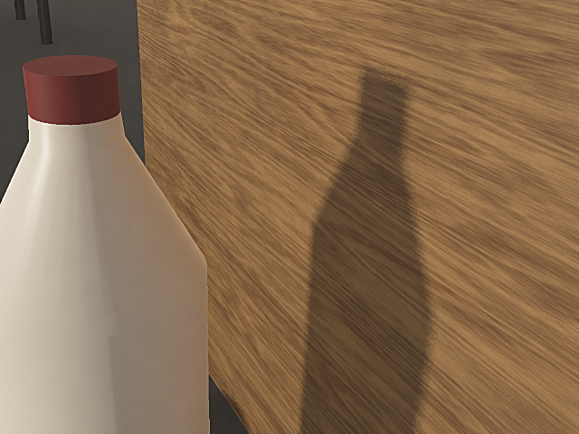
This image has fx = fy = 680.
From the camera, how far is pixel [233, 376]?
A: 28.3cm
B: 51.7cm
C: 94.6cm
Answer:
B: 51.7cm
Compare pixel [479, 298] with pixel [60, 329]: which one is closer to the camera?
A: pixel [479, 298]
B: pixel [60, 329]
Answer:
B: pixel [60, 329]
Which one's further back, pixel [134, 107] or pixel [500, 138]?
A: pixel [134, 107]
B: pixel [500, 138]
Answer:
A: pixel [134, 107]
